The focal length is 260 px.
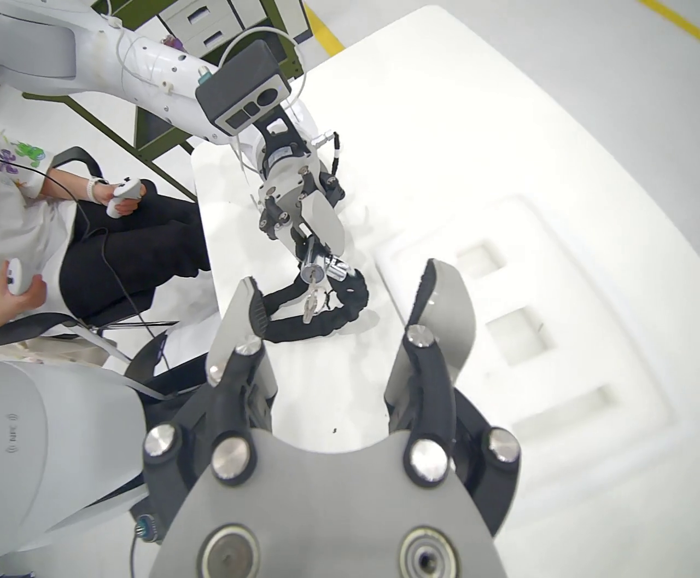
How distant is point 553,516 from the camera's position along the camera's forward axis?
0.774 feet

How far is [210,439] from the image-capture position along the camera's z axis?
0.210ft

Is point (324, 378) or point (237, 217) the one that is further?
point (237, 217)

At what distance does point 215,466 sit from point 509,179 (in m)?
0.423

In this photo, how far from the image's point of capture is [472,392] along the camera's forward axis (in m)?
0.264

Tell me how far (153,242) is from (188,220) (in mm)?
95

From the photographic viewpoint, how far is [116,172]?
1747mm

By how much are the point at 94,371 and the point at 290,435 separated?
0.328m

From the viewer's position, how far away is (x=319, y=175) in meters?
0.254

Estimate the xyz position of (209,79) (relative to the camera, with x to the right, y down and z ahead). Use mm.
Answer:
(-97, -156, 194)

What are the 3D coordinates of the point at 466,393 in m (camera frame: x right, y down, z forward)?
(0.136, 0.117, 0.266)

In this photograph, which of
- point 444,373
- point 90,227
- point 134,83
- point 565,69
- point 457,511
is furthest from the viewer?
point 565,69

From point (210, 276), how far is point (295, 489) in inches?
51.07

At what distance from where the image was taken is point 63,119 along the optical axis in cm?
225.6

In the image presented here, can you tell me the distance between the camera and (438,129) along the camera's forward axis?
1.290 ft

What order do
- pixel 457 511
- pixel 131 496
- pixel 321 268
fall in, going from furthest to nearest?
pixel 131 496, pixel 321 268, pixel 457 511

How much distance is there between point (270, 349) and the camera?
1.278 feet

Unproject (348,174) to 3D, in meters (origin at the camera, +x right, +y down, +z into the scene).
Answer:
(0.019, -0.175, 0.427)

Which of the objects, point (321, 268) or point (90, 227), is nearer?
point (321, 268)

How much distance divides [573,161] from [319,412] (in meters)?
0.474

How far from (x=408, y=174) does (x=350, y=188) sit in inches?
3.64

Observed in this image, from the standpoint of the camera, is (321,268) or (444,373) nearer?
(444,373)

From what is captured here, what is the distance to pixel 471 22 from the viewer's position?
127.8 centimetres
